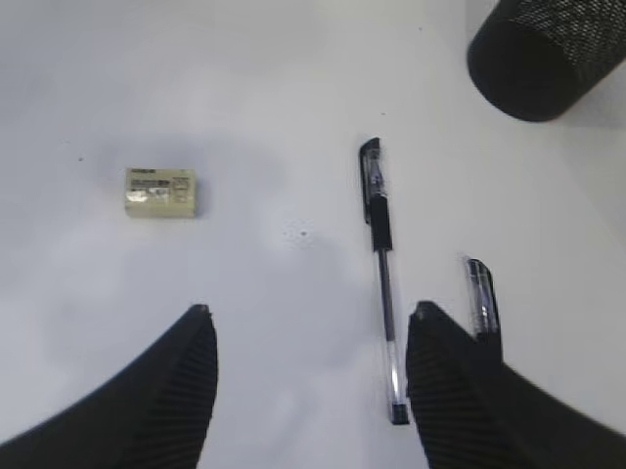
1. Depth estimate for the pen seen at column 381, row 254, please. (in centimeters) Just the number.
25
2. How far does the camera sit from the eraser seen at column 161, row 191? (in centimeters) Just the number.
23
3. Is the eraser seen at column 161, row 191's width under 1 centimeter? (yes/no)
No
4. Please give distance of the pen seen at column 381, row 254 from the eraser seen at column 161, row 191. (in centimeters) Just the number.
12
